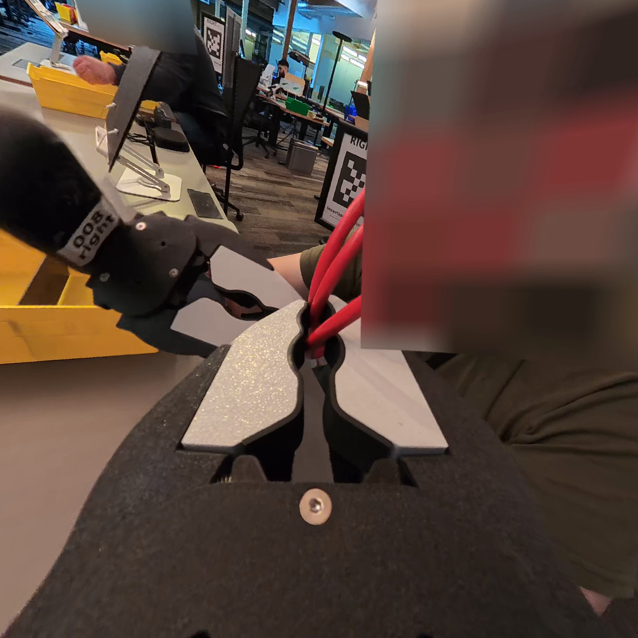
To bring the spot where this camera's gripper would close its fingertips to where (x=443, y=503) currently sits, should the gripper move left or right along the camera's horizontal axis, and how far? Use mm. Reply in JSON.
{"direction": "right", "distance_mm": 25}

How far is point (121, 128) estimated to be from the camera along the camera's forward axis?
631 millimetres

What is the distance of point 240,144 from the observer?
1.96m

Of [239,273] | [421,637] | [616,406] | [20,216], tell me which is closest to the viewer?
[421,637]

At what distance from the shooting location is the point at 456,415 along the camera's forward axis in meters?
0.07

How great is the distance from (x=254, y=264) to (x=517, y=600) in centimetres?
17.5

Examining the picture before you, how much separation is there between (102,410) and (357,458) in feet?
1.24

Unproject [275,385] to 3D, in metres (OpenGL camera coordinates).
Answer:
(-0.013, -0.020, -0.079)

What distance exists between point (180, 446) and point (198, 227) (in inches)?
6.36

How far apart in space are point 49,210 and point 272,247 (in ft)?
7.18

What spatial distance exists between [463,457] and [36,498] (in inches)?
14.92

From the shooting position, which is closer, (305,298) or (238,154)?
(305,298)

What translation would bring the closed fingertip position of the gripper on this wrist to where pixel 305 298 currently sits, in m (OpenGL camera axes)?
(-0.022, 0.026, -0.321)

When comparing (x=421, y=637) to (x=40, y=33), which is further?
(x=40, y=33)

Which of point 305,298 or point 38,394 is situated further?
point 305,298

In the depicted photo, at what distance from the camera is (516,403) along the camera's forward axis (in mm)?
275

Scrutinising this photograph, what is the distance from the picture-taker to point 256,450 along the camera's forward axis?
65 mm

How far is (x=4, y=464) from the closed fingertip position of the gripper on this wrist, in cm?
36.1

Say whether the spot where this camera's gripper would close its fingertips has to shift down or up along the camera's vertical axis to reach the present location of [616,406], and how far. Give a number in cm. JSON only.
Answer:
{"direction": "down", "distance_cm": 8.1}

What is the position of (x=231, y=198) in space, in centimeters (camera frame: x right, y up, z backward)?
(-87.6, 120.6, -268.7)

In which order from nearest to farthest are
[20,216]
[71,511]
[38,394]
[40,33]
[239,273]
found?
[20,216], [239,273], [71,511], [38,394], [40,33]

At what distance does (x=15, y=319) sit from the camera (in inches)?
11.25

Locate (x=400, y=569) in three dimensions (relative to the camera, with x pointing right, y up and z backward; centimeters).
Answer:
(1.3, -4.0, -4.2)

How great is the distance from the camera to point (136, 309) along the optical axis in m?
0.16

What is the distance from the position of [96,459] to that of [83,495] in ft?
0.11

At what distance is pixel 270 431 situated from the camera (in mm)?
67

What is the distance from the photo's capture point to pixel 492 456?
0.06 m
